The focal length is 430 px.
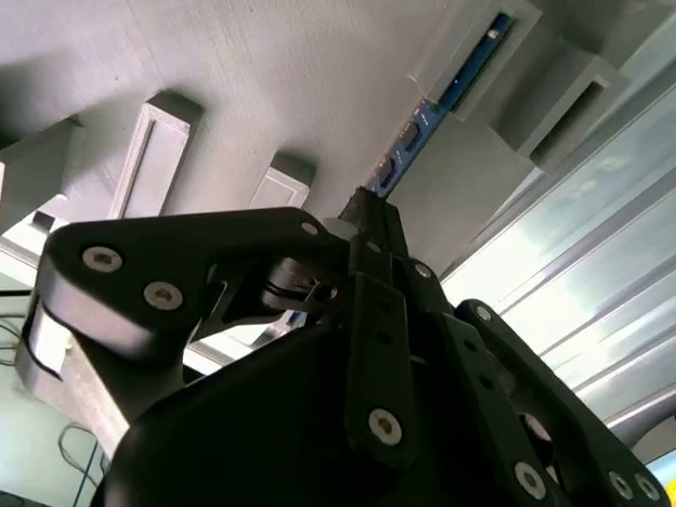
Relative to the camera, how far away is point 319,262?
0.112 metres

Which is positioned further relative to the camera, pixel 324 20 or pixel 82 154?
pixel 82 154

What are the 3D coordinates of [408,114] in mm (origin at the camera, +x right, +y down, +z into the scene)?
(26, -50, 155)

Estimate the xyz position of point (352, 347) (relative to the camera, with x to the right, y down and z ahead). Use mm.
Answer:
(3, 17, 80)

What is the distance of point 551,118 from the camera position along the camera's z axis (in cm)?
14.1

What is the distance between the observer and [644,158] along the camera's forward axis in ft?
0.555

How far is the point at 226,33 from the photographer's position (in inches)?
5.54

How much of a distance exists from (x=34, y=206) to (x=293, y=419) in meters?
0.152

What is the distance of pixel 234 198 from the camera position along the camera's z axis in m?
0.174

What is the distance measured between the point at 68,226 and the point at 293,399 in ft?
0.170

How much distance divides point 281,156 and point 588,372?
205 mm

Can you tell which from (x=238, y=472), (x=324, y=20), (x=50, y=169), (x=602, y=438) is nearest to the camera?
(x=238, y=472)

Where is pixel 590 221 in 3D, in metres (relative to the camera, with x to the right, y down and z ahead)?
(0.110, -0.014, 0.186)

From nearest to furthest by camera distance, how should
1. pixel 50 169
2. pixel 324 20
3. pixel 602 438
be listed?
pixel 602 438
pixel 324 20
pixel 50 169

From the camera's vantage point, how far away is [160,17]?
5.45 inches

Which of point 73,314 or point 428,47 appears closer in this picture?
point 73,314

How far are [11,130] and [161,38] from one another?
2.89 inches

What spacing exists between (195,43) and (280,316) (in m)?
0.097

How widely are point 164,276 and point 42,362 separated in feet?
0.090

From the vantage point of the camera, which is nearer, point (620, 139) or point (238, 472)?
point (238, 472)

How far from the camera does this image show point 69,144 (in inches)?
6.47

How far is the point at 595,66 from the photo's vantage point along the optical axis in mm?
132

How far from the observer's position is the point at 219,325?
10.4 centimetres
